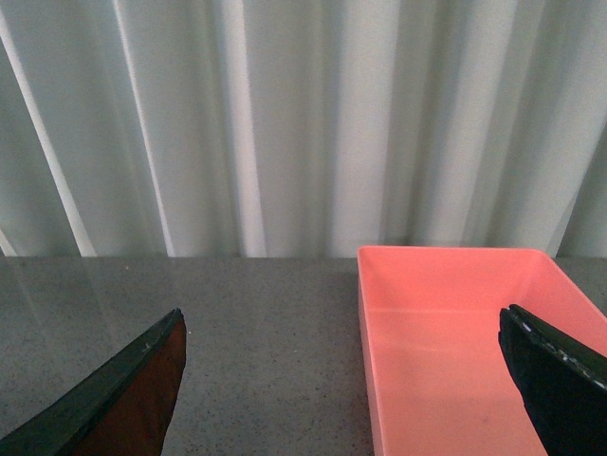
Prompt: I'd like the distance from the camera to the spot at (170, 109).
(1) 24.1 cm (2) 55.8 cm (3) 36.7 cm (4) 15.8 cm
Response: (2)

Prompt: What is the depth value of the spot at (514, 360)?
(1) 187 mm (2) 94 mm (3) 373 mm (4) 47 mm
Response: (2)

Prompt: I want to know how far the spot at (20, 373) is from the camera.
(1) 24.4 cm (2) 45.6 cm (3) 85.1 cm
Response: (2)

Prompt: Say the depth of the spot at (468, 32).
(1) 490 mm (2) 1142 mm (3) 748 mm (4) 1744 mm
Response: (1)

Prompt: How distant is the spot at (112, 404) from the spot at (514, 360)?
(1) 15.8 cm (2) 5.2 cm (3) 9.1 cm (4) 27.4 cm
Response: (3)

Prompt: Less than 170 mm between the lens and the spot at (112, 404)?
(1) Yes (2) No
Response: (1)

